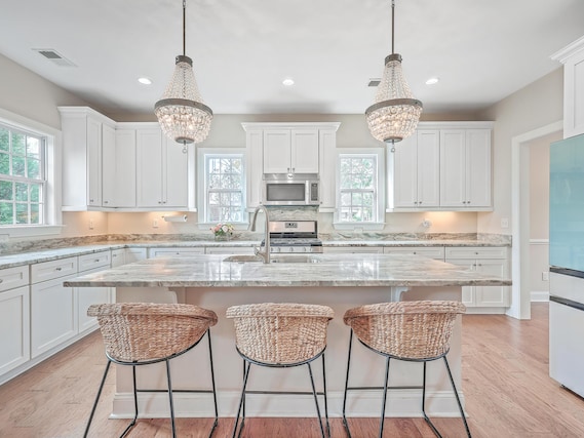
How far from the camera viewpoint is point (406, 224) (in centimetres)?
448

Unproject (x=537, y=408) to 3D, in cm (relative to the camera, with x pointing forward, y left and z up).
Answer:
(199, -162, -125)

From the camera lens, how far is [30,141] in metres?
3.20

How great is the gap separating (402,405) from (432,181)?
3.16 meters

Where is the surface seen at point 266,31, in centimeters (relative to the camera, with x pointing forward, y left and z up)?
(247, 21, 156)

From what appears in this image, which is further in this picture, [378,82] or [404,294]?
[378,82]

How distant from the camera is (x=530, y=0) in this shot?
2157 millimetres

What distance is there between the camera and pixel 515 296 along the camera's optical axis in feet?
12.4

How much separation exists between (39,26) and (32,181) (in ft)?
5.26

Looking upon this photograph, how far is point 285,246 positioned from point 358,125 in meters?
2.15

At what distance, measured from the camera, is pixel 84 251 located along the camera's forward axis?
10.0ft

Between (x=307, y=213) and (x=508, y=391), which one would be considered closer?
(x=508, y=391)

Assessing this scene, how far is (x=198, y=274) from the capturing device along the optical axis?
1.64 m

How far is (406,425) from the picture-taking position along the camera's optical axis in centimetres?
181

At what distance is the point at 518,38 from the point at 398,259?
2231mm

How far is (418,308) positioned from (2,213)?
12.3 feet

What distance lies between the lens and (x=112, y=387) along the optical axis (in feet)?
7.25

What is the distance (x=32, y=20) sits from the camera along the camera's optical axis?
2309 mm

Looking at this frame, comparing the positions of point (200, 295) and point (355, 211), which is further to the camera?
point (355, 211)

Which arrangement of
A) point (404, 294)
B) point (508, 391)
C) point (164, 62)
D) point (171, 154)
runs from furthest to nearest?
point (171, 154) > point (164, 62) > point (508, 391) > point (404, 294)

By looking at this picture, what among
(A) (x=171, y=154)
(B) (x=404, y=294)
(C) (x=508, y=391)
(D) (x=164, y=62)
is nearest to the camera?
(B) (x=404, y=294)

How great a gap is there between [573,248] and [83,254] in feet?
13.8

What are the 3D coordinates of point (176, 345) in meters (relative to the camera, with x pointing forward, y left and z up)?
(1.41, 0.55, -0.60)
